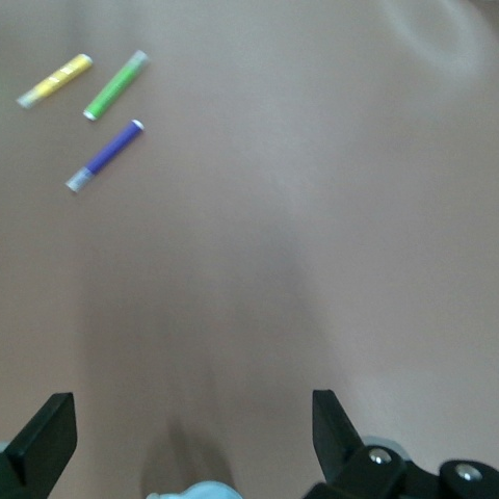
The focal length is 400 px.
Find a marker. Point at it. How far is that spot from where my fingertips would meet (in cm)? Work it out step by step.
Where the fingertips would meet: at (194, 397), depth ~ 16.4 cm
Marker: at (133, 129), depth ~ 55.8 cm
Ahead = object depth - fingertip depth = 55.8 - 16.4 = 39.4 cm
Right of the fingertips ~ -11.0 cm
Down from the fingertips ~ -22.9 cm
Total distance = sqrt(ahead**2 + right**2 + down**2) = sqrt(39.4**2 + (-11.0)**2 + (-22.9)**2) = 46.9 cm
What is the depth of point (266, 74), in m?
0.55
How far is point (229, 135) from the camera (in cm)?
52.4
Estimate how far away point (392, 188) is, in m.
0.44
